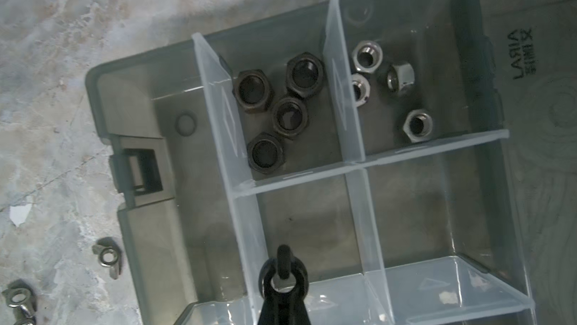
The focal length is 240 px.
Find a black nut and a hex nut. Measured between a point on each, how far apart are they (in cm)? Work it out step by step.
Black nut: at (305, 73), depth ≈ 15.4 cm
Hex nut: at (264, 148), depth ≈ 15.8 cm
Offset in the image plane ≈ 5.1 cm
Depth offset = 15.8 − 15.4 = 0.4 cm
Total distance = √(offset in the image plane² + depth offset²) = √(5.1² + 0.4²) = 5.1 cm
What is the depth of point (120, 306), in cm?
18.2
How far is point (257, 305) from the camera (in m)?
0.117
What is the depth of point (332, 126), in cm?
16.4
